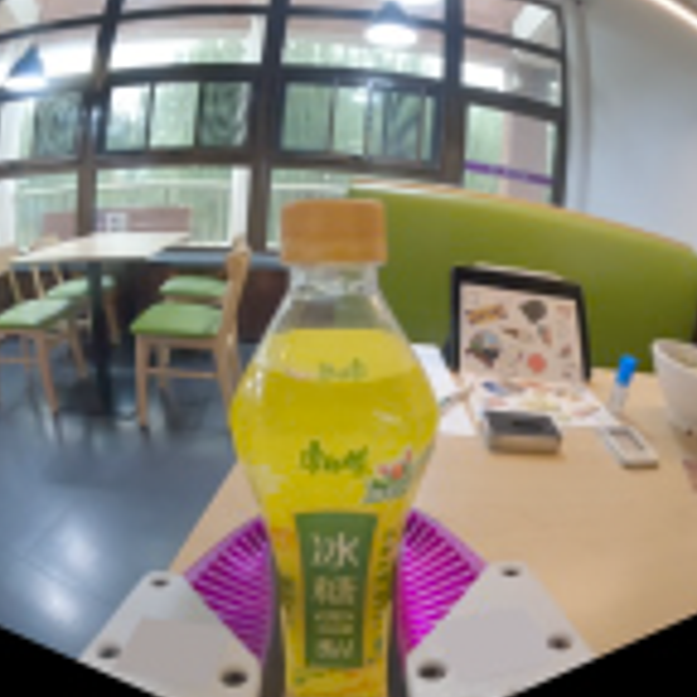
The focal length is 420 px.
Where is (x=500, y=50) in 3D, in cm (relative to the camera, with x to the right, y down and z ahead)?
(123.9, -236.9, 257.6)

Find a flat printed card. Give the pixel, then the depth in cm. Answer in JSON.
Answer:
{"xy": [559, 404], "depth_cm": 53.8}

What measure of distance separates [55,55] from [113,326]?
2.290m

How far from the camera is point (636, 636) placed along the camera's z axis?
0.571ft

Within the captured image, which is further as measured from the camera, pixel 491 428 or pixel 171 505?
pixel 171 505

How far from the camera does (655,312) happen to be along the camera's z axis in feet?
3.906

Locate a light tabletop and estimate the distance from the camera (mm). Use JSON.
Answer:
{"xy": [617, 510], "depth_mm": 316}

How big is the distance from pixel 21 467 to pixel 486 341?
1.865 meters

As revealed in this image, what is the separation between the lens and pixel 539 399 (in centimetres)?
54.7

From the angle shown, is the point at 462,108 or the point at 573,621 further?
the point at 462,108

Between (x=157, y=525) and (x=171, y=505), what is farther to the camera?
(x=171, y=505)

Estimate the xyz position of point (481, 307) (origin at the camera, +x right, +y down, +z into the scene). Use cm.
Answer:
(21.7, -6.7, 66.3)

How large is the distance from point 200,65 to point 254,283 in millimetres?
1731

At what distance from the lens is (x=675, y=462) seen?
15.24 inches

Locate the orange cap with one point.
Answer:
[341,229]

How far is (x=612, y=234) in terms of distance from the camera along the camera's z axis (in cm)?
113.4

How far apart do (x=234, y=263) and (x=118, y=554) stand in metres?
1.237

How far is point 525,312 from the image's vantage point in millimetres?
660

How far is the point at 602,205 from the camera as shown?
247.4 centimetres

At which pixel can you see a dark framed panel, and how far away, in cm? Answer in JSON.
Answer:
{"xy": [520, 321], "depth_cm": 65.4}

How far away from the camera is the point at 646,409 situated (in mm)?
532
